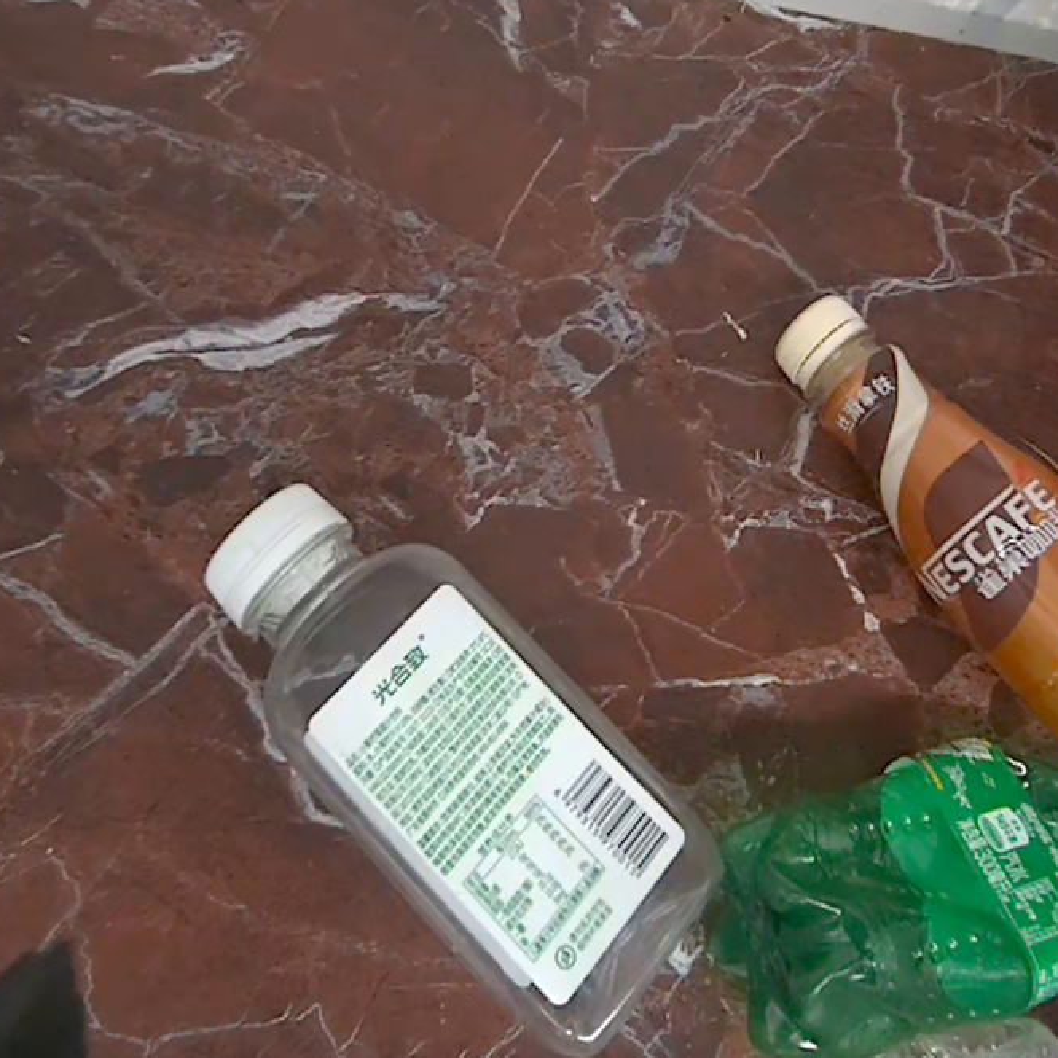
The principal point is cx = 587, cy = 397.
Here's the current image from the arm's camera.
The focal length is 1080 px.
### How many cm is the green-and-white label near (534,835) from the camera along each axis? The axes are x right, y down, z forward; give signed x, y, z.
[-1.4, 10.6, 28.2]

